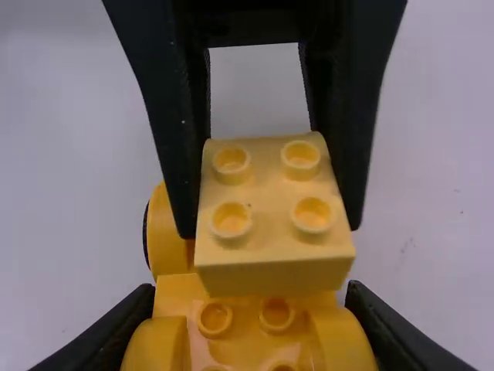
(1) How much do the fingers need to go left or right to get in line with the yellow block at [273, 233] in inches?
Solution: right: 0.2
